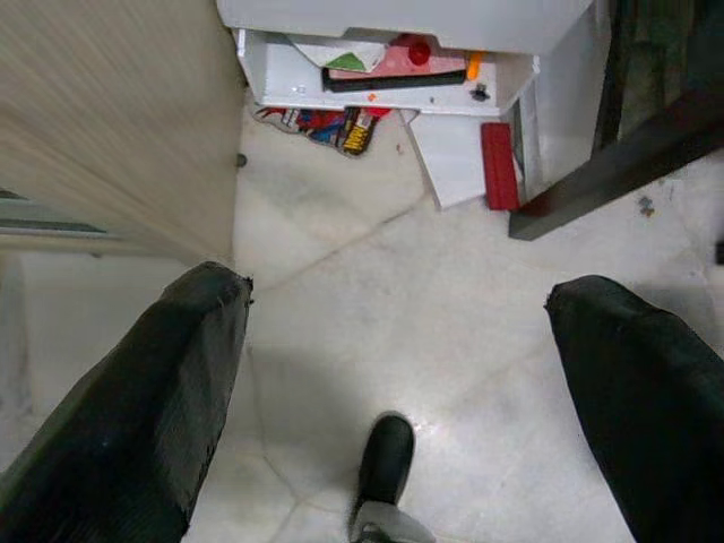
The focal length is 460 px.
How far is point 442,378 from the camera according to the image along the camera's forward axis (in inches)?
26.65

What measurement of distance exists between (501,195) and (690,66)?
12.51 inches

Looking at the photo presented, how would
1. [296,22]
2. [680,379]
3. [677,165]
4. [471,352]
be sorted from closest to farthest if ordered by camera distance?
[680,379], [677,165], [296,22], [471,352]

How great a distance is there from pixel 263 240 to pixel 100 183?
394 millimetres

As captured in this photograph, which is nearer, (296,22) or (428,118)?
(296,22)

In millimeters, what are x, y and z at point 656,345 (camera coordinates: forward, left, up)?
(69, -44, -12)

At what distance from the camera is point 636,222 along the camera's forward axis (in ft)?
2.385

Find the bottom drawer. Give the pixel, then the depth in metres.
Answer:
(339, 100), 0.659 metres

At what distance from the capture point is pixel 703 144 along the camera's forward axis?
365 mm

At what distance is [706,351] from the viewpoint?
0.067 meters

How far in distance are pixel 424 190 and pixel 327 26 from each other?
0.278 metres

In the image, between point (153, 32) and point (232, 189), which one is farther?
point (232, 189)

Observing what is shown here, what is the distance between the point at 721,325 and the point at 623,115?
46.1cm

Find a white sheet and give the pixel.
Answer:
(451, 157)

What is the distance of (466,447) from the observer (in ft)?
2.189

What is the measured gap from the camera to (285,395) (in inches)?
25.89

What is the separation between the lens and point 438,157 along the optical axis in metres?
0.691

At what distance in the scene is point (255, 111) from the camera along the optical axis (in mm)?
690

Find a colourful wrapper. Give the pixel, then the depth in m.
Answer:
(334, 126), 0.696 m

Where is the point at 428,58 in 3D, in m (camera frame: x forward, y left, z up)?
(0.654, -0.092, 0.303)
